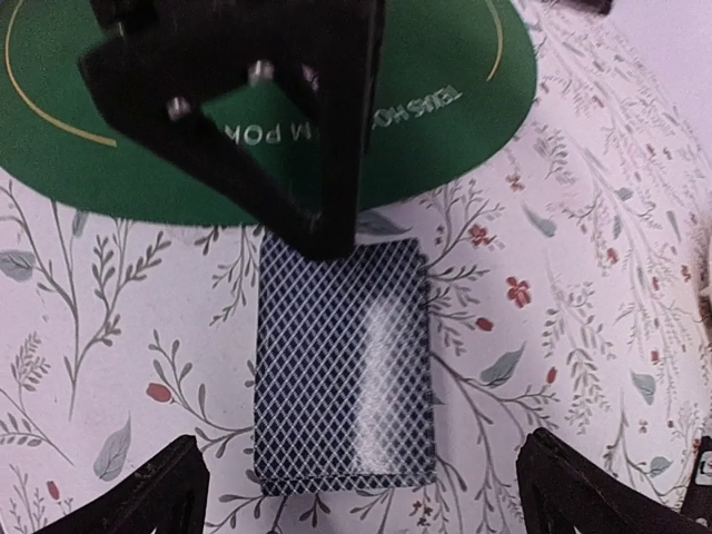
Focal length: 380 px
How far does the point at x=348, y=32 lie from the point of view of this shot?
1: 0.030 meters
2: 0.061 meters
2: 0.061 meters
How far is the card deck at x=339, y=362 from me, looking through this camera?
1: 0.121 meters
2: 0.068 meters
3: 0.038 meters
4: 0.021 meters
1: 0.121 meters
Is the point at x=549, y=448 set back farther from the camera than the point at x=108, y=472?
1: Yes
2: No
2: No
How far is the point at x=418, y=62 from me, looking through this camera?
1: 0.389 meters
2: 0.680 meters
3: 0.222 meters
3: 0.222 meters
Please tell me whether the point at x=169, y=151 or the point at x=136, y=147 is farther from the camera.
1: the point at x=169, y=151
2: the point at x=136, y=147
2: the point at x=136, y=147
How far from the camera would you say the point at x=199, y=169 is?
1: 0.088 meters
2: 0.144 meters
1: 0.088 meters
